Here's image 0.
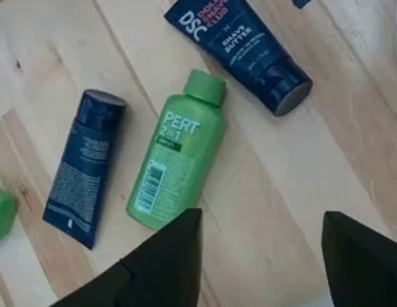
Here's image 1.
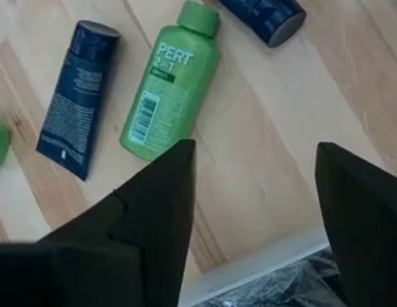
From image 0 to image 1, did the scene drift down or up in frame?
up
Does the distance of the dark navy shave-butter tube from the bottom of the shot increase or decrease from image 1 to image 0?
decrease
